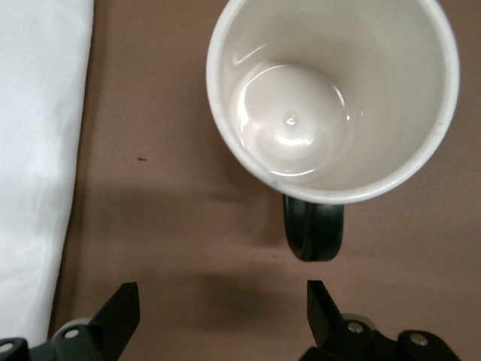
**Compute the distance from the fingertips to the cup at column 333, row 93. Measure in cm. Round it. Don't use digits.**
fourteen centimetres

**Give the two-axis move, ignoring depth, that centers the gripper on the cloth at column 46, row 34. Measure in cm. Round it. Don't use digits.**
twelve centimetres left, fifteen centimetres up

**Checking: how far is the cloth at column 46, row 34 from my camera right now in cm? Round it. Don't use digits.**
nineteen centimetres

